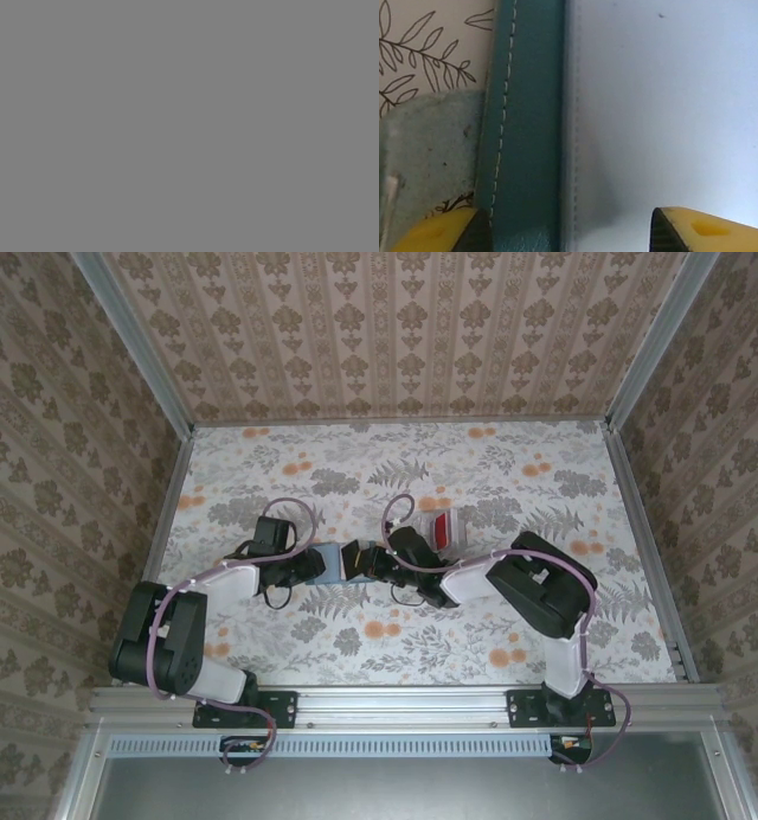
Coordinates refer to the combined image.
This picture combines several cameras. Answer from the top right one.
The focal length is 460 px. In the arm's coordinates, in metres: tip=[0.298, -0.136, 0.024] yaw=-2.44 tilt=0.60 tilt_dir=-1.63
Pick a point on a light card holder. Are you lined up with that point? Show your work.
Light card holder: at (527, 73)
Going straight down, the gripper lands at: (571, 226)
Offset right in the picture ≈ -0.008 m
Offset up in the picture ≈ 0.031 m
Picture right, in the arm's axes = (cos(yaw), sin(yaw)) = (cos(-2.44), sin(-2.44)) = (-0.764, -0.645)
Picture up, in the arm's axes = (-sin(yaw), cos(yaw)) = (0.645, -0.764)
Move = offset right × picture right + offset up × picture up = -0.008 × (-0.764, -0.645) + 0.031 × (0.645, -0.764) = (0.026, -0.019) m
Goal = tip + move = (0.298, -0.136) + (0.026, -0.019) = (0.324, -0.155) m
Length of the move = √(0.026² + (-0.019)²) = 0.032 m
Lined up (within 0.02 m)? 0.032 ≥ 0.02, so no
